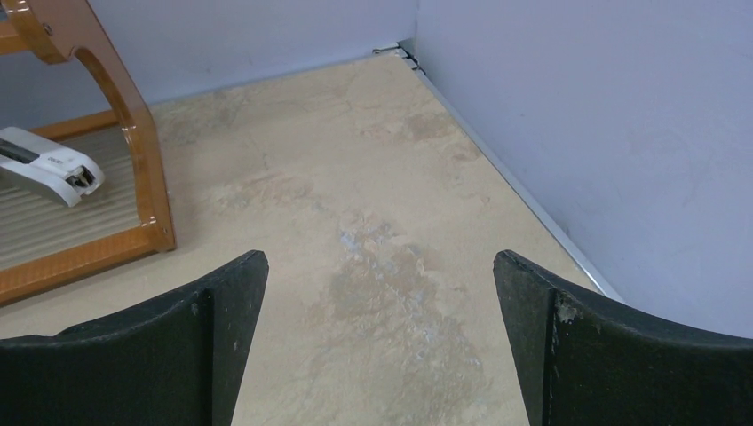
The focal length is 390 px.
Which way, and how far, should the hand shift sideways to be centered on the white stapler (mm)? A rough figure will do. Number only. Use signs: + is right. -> -259
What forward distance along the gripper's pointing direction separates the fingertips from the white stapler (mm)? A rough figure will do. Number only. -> 132
